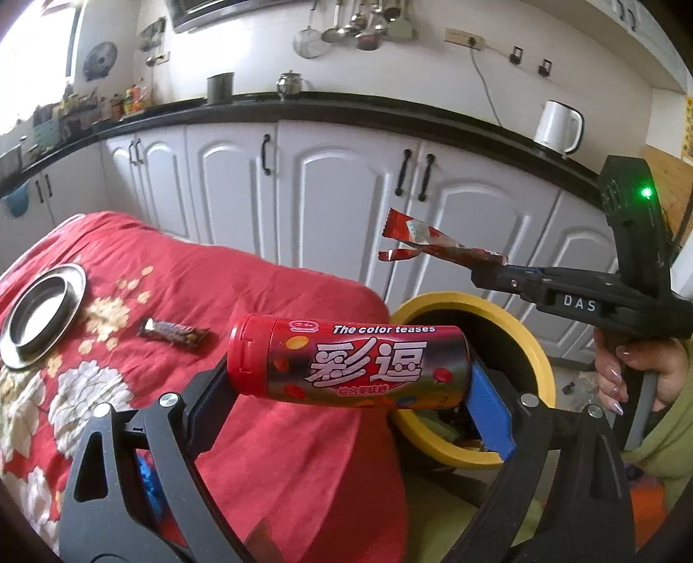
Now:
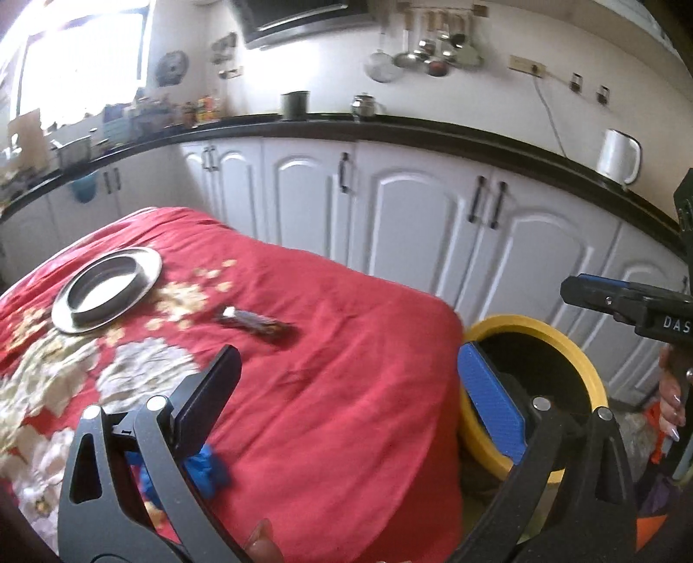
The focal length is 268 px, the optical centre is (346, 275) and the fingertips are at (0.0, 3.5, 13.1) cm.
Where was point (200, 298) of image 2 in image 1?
[123, 313]
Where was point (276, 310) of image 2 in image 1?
[192, 317]
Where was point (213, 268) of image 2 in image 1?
[133, 278]
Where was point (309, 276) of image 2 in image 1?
[224, 276]
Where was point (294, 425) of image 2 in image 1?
[221, 436]
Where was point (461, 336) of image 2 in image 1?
[387, 320]
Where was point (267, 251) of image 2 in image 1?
[184, 252]
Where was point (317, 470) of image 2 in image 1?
[247, 478]
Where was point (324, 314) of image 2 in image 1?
[238, 316]
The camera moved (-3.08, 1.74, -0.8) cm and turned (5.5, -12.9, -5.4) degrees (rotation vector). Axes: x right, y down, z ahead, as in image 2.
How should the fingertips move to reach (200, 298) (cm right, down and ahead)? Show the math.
Match in image 1: (123, 313)
Lens distortion: large, but it mostly cancels out here
Corrected for the turn = (123, 313) rotated by (-5.5, 12.9, 5.4) degrees = (205, 316)
Disparity in y = 316 - 298 = 18 px
Pixels from centre = 316 - 275 = 41 px
Depth = (focal length * move down - pixels from centre * move ahead) / disparity = (268 * 1.74 - 41 * (-0.8)) / 18 = (466.32 - (-32.8)) / 18 = 499.12 / 18 = 27.7 cm
Right of the camera: about -17.0 cm
Down from the camera: about 2.7 cm
Offset = (right, down, depth) - fingertips = (-17.0, 2.7, 27.7) - (0.0, 3.5, 13.1) = (-17.0, -0.8, 14.6) cm
Between the fingers? no
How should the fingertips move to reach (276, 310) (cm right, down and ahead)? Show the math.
Match in image 1: (192, 317)
Lens distortion: too large to triangulate
Depth: about 27.3 cm
Right of the camera: about -7.3 cm
Down from the camera: about 3.7 cm
Offset = (right, down, depth) - fingertips = (-7.3, 3.7, 27.3) - (0.0, 3.5, 13.1) = (-7.3, 0.2, 14.2) cm
Between the fingers? no
